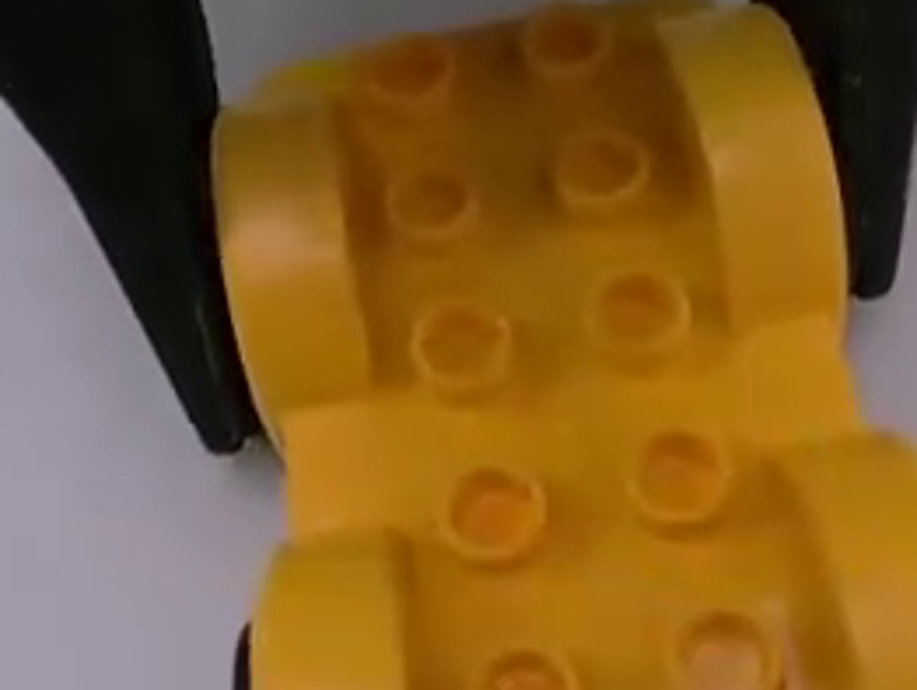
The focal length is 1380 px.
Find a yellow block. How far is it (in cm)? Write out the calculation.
Location: (607, 548)
Endpoints: (264, 589), (915, 453)
Size in pixels = sqrt((915 - 264)**2 + (589 - 453)**2) = 665 px
Physical size ~ 5.4 cm
Depth = focal length * physical size / size in pixels = 1380 * 5.4 / 665 = 11.2 cm
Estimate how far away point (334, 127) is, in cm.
13.0
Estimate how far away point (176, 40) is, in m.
0.128
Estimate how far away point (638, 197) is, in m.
0.130
